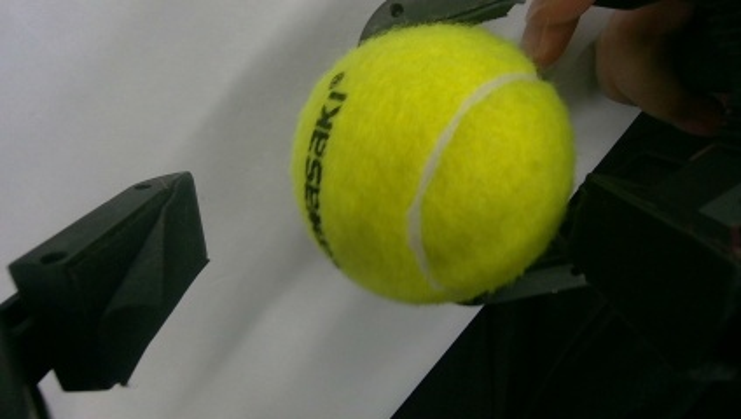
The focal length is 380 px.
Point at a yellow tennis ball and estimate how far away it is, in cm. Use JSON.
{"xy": [434, 161], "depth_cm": 7.2}
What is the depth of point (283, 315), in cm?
17.4
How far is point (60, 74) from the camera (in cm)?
13.6
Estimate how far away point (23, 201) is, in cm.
14.3
